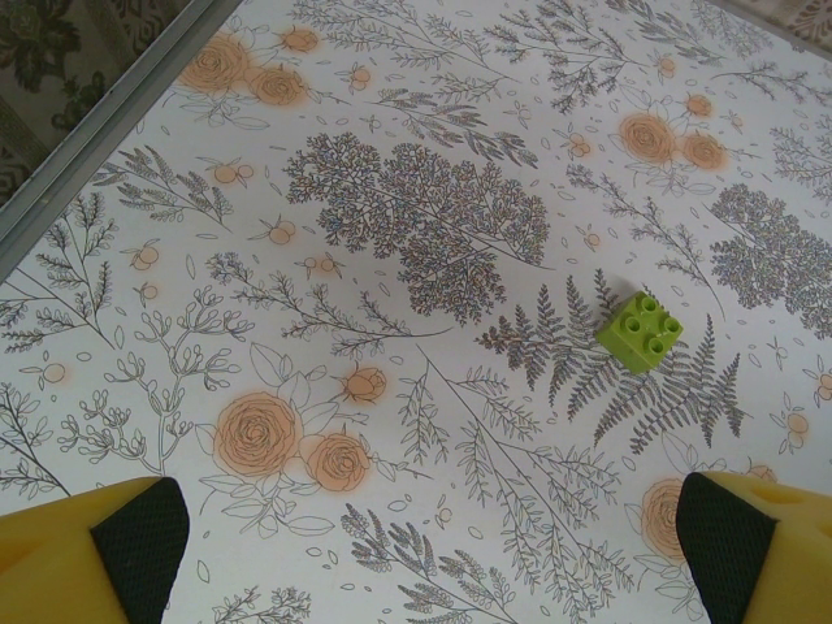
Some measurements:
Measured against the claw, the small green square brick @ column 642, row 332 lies right.
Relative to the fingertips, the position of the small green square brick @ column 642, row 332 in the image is higher.
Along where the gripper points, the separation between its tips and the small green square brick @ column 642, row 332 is 168 millimeters.
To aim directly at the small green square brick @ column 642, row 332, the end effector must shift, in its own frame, down.
